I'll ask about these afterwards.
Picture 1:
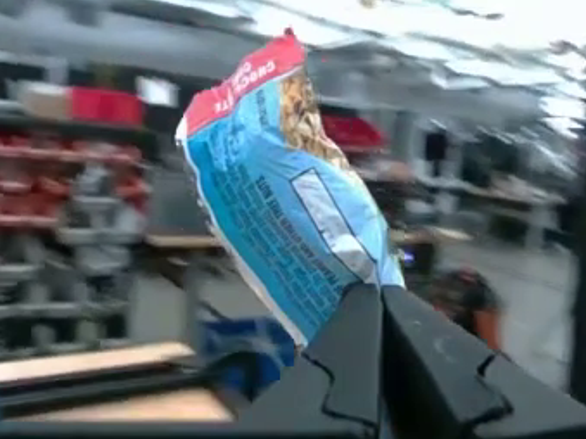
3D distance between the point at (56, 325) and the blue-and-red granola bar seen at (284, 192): 8.2 ft
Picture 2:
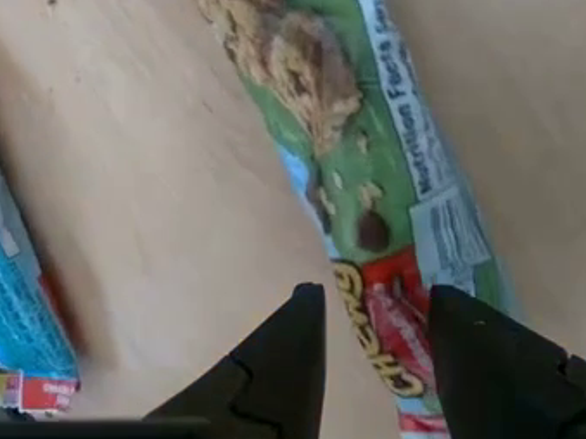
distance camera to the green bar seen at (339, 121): 0.3 ft
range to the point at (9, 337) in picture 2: 0.6 ft
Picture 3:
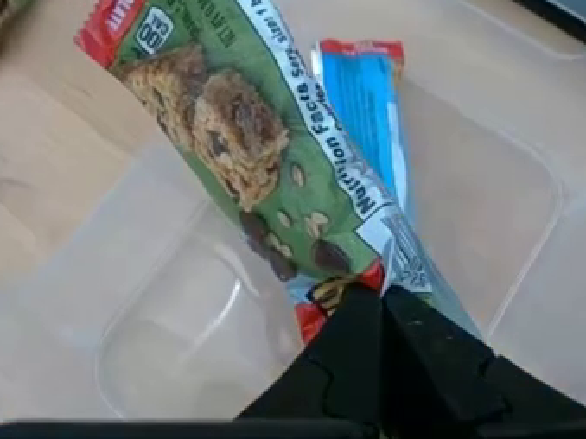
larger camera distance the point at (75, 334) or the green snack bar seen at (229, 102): the point at (75, 334)
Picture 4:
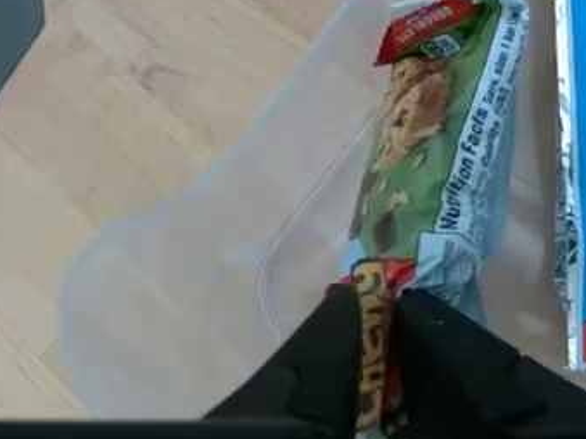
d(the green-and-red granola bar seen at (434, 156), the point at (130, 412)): 0.4 ft
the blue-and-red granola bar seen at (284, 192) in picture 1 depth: 0.4 ft
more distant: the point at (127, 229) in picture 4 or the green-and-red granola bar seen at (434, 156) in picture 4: the point at (127, 229) in picture 4
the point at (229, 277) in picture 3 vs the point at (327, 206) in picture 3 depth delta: 0.3 ft
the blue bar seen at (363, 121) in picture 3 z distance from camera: 0.7 ft
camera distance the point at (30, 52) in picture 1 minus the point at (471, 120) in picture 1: -3.0 ft
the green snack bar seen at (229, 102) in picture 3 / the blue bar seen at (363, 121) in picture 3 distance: 0.3 ft
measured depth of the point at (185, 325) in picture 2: 0.6 ft
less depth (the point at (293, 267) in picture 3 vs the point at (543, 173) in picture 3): the point at (293, 267) in picture 3
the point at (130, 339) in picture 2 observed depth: 0.6 ft
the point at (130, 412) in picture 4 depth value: 0.6 ft
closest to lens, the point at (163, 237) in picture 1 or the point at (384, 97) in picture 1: the point at (163, 237) in picture 1
